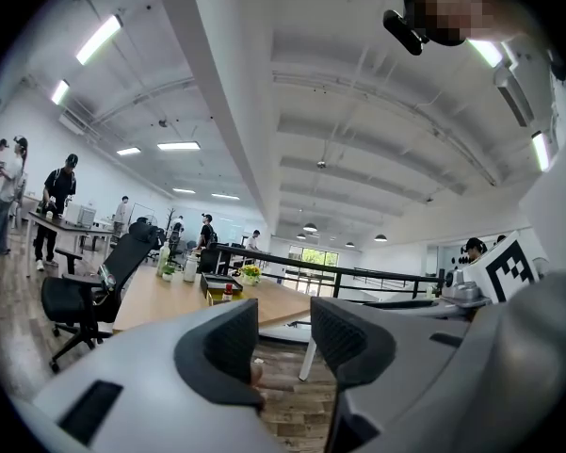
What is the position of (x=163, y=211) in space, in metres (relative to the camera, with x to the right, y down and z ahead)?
(-4.954, -0.653, 4.905)

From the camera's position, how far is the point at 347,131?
96.17 inches

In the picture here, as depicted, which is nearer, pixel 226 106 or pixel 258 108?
pixel 226 106

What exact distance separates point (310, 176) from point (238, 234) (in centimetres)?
355.1

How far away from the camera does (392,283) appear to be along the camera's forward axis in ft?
16.89

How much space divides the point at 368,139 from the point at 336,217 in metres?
3.92

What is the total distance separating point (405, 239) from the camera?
490.3 centimetres

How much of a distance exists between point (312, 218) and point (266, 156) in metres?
4.33

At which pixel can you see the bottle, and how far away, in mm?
[227,292], 625 mm

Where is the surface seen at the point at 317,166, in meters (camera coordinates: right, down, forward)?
(0.664, -1.163, 2.576)

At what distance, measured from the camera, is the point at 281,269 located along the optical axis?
7318mm

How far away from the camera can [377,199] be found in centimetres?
480.4

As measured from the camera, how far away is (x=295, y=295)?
42.49 inches

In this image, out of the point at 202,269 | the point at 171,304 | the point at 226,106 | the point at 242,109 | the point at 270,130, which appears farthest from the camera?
the point at 270,130

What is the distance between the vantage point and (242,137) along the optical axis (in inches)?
55.68

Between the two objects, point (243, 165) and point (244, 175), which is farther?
point (244, 175)

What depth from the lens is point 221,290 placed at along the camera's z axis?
0.69 m

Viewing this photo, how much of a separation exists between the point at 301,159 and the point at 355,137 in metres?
1.58
